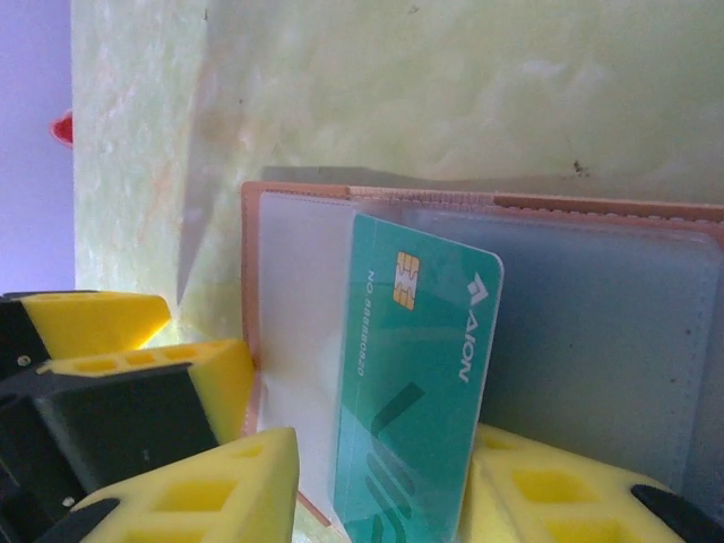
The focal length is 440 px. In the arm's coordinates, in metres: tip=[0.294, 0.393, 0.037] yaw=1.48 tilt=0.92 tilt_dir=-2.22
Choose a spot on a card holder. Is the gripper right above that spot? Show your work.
Card holder: at (588, 328)
Going straight down, the gripper lands at: (387, 439)
Error right in the image ≈ 0.036 m
Error up in the image ≈ 0.025 m
Image right, in the arm's axes = (cos(yaw), sin(yaw)) = (cos(1.48), sin(1.48)) = (0.091, 0.996)
Image up, in the arm's axes = (-sin(yaw), cos(yaw)) = (-0.996, 0.091)
Move = error right · image right + error up · image up = 0.036 · (0.091, 0.996) + 0.025 · (-0.996, 0.091) = (-0.022, 0.038) m
New position = tip + move = (0.294, 0.393) + (-0.022, 0.038) = (0.272, 0.431) m
Distance to move = √((-0.022)² + 0.038²) = 0.044 m
Lined up (within 0.02 m)? 0.044 ≥ 0.02, so no
